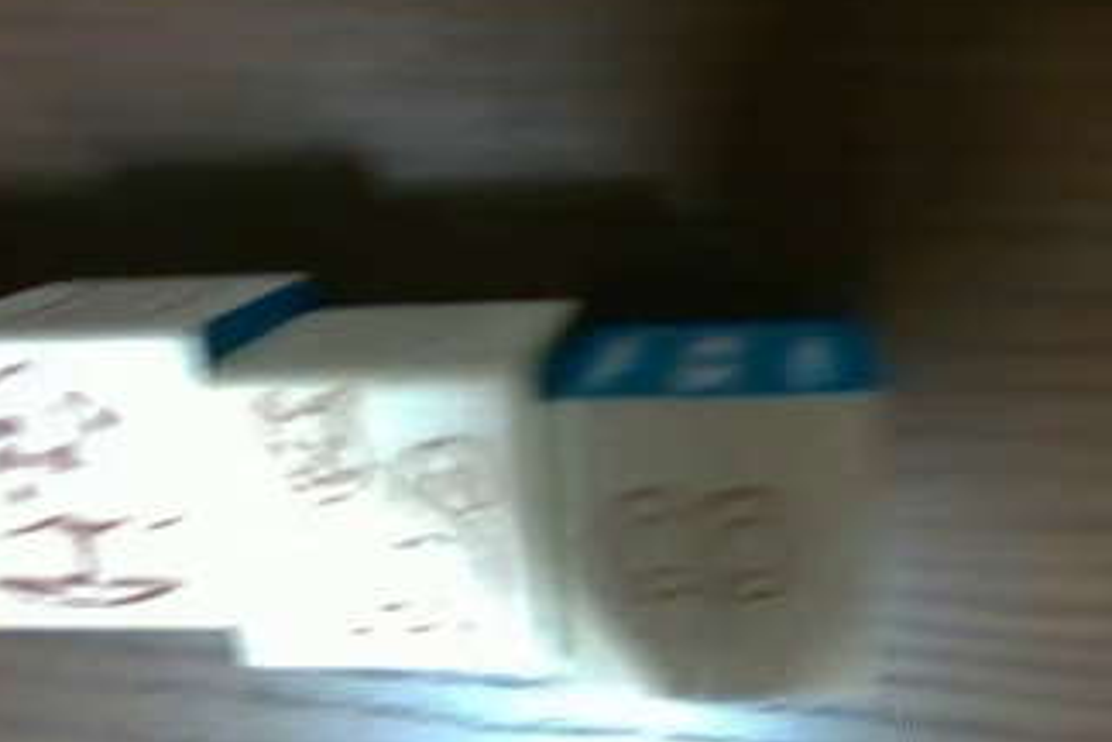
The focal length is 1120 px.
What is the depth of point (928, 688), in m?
0.14
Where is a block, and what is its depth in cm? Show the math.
Pixel: (719, 434)
Opposite edges: (564, 508), (873, 508)
Size in the image = 873 - 564 = 309 px
True size: about 2.8 cm
Distance from the camera = focal length * true size / size in the image = 1120 * 2.8 / 309 = 10.1 cm
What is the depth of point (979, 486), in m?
0.13
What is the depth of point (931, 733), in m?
0.14
